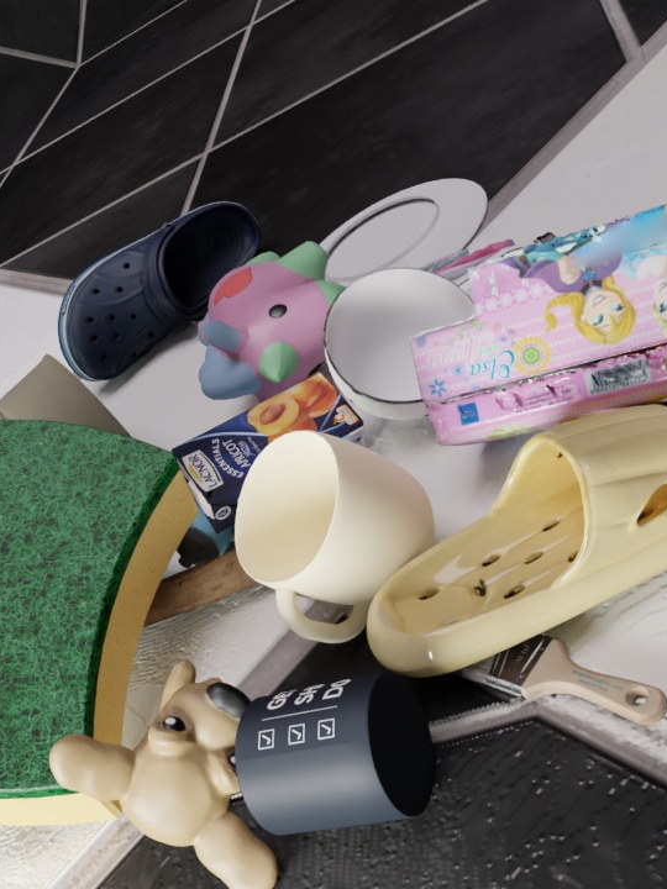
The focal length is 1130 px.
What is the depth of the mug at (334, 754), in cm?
59.4
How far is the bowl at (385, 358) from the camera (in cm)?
82.3
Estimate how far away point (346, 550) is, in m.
0.64
